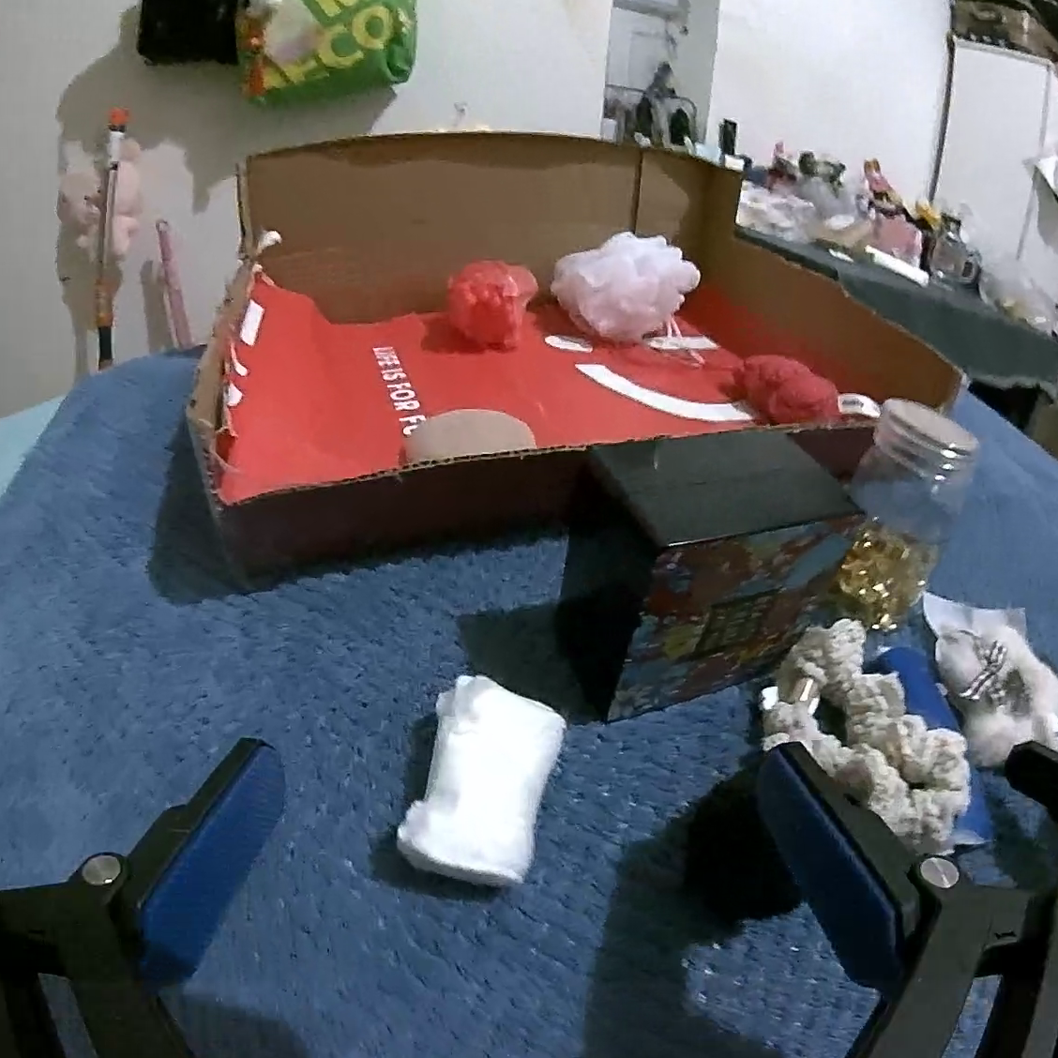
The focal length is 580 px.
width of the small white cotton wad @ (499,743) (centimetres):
2.6
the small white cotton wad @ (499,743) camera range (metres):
0.127
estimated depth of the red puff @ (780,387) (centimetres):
27.8
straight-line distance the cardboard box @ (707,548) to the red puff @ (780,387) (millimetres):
214
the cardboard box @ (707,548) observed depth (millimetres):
117
